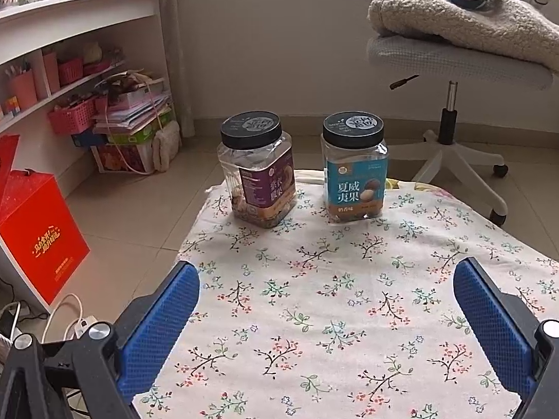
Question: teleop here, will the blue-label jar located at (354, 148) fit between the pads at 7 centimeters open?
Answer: nope

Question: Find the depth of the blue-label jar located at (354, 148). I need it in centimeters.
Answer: About 44.9 centimeters.

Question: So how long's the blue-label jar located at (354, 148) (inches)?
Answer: 6.8 inches, roughly.

